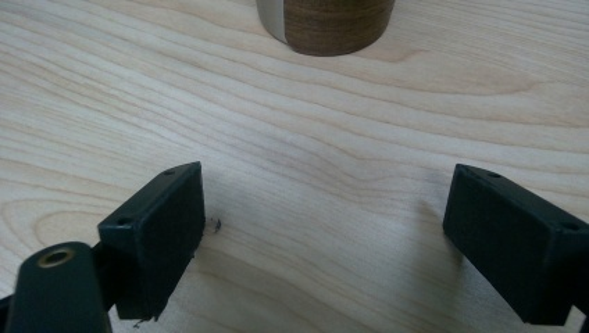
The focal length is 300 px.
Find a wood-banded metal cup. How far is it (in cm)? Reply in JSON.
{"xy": [324, 27], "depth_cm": 12.5}
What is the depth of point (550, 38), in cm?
14.5
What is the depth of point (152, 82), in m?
0.13
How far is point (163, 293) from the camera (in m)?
0.07
